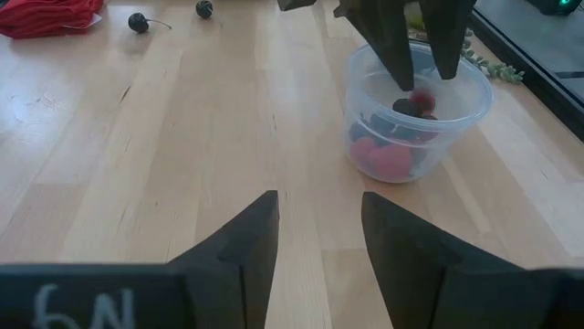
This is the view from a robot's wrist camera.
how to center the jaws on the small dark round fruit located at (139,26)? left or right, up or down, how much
Translate 8.6 inches left and 3.6 inches up.
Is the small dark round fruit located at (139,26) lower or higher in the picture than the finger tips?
The small dark round fruit located at (139,26) is higher in the picture.
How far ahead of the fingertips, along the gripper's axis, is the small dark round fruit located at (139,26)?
That'd be 13.7 inches.
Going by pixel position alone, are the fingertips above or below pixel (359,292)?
The fingertips appear above pixel (359,292) in the picture.
